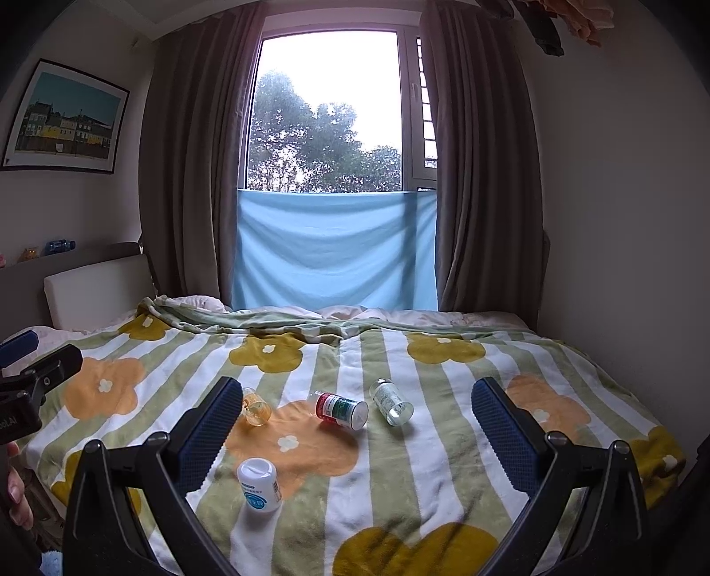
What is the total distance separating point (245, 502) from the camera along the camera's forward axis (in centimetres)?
31.3

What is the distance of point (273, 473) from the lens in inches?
12.57

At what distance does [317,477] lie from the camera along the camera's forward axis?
38.5 cm

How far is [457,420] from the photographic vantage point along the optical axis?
517 mm

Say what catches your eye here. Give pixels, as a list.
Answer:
- clear bottle [392,401]

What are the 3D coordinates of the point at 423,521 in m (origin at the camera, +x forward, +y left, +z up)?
(0.293, -0.098, -0.320)

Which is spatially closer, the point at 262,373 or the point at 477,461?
the point at 477,461

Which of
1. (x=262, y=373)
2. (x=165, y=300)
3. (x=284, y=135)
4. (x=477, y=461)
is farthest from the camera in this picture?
(x=284, y=135)

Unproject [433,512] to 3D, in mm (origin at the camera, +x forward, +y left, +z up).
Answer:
(307, -117, -316)

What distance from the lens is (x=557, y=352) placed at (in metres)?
0.664

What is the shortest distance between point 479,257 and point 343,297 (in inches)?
27.97

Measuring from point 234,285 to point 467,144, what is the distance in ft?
4.333

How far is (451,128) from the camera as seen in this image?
1.000 metres

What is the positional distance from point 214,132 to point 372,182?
34.13 inches

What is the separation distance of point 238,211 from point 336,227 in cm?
52.7

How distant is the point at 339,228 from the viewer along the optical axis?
1336 millimetres

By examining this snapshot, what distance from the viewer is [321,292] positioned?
4.569 feet

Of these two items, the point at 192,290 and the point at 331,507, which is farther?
the point at 192,290
